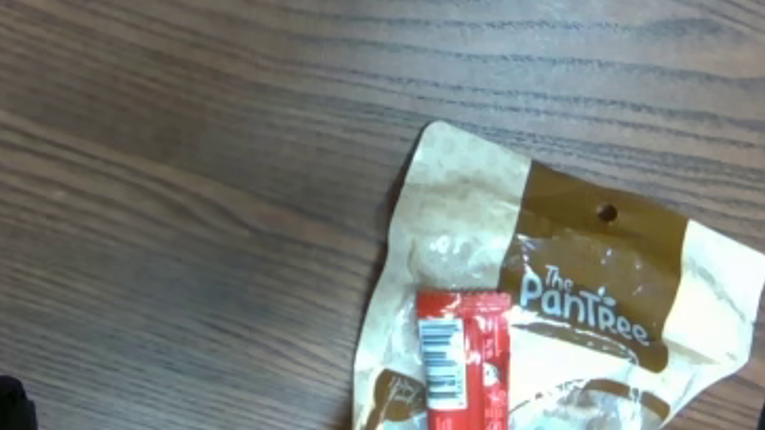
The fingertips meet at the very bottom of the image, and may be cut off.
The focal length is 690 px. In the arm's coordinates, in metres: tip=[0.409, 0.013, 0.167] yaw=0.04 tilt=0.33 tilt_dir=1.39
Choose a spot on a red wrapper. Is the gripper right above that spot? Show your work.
Red wrapper: pixel (460, 317)
Where the gripper would land: (349, 199)
Gap right in the image: about 0.039 m
Gap up in the image: about -0.038 m
Image right, in the arm's axes = (cos(yaw), sin(yaw)) = (cos(0.04), sin(0.04)) = (0.999, 0.040)
Image up, in the arm's axes = (-sin(yaw), cos(yaw)) = (-0.040, 0.999)
Move = gap right * image right + gap up * image up = 0.039 * (0.999, 0.040) + (-0.038) * (-0.040, 0.999) = (0.040, -0.036) m
Goal = tip + move = (0.409, 0.013) + (0.040, -0.036) = (0.449, -0.023) m
Length of the move = sqrt(0.040^2 + (-0.036)^2) = 0.054 m
Lined up (within 0.02 m)? 0.054 >= 0.02, so no
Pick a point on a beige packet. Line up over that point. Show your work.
Beige packet: pixel (633, 287)
Where the gripper would land: (349, 199)
Gap right in the image: about 0.106 m
Gap up in the image: about -0.030 m
Image right, in the arm's axes = (cos(yaw), sin(yaw)) = (cos(0.04), sin(0.04)) = (0.999, 0.040)
Image up, in the arm's axes = (-sin(yaw), cos(yaw)) = (-0.040, 0.999)
Move = gap right * image right + gap up * image up = 0.106 * (0.999, 0.040) + (-0.030) * (-0.040, 0.999) = (0.107, -0.026) m
Goal = tip + move = (0.409, 0.013) + (0.107, -0.026) = (0.516, -0.013) m
Length of the move = sqrt(0.107^2 + (-0.026)^2) = 0.110 m
Lined up before moving (within 0.02 m)? 0.110 >= 0.02, so no
